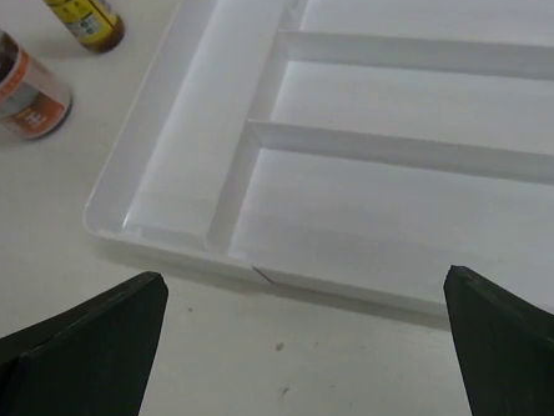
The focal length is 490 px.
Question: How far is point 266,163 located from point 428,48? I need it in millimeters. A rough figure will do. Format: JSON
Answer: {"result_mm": 144}

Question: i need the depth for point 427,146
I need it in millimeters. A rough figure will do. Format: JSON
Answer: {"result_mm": 320}

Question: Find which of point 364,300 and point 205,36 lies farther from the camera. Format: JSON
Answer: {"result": "point 205,36"}

